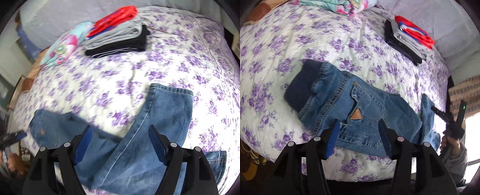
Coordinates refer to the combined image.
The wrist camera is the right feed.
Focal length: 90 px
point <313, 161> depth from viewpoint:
4.8 cm.
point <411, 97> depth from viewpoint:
32.3 cm.
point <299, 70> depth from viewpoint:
16.2 cm.
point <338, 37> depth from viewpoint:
24.0 cm.
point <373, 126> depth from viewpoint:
19.8 cm.
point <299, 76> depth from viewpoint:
13.3 cm.
